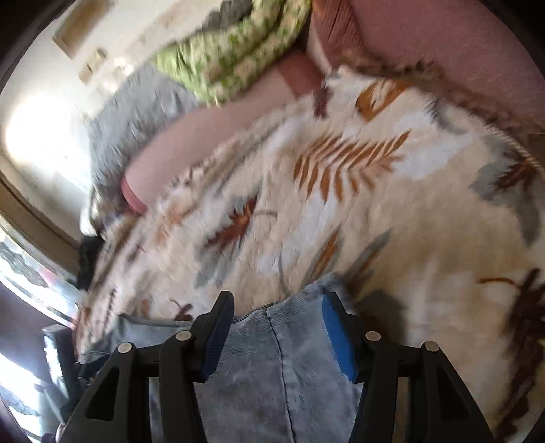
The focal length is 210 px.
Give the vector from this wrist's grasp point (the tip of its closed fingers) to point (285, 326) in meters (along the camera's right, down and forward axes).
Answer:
(0.006, 0.027, 0.016)

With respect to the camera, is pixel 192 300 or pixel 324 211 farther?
pixel 192 300

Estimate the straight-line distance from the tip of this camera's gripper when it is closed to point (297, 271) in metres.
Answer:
0.06

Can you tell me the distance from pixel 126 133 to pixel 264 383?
72.9 centimetres

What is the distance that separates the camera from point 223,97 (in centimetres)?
41.5

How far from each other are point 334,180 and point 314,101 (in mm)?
295

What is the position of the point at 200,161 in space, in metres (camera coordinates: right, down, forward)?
(-0.224, -0.234, 0.565)

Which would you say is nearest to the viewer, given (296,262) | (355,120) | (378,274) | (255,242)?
(378,274)

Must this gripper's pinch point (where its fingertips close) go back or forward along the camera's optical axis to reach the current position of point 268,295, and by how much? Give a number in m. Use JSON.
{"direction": "forward", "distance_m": 0.063}

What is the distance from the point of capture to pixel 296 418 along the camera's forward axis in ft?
0.34

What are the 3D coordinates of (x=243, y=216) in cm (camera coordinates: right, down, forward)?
(-4.5, -3.1, 28.2)

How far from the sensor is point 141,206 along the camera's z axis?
0.66 m

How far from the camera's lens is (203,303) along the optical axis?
0.24 m

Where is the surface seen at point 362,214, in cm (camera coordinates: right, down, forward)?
(8.1, -2.4, 18.3)

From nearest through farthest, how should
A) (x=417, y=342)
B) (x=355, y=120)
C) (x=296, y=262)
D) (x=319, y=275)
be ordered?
1. (x=417, y=342)
2. (x=319, y=275)
3. (x=296, y=262)
4. (x=355, y=120)

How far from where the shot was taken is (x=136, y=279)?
0.40 metres

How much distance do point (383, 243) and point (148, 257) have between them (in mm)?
455

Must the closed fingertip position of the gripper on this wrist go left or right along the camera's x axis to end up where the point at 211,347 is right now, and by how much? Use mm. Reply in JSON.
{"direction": "left", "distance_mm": 28}

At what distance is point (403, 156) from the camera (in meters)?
0.19

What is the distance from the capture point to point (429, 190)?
15.2 cm

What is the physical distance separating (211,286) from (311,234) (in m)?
0.14

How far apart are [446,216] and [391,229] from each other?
0.05m

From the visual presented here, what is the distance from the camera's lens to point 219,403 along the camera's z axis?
0.436 ft

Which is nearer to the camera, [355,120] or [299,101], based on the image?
[355,120]

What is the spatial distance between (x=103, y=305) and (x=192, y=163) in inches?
20.71

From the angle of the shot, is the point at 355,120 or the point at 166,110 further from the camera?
the point at 166,110

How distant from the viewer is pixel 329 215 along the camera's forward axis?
20.4 cm
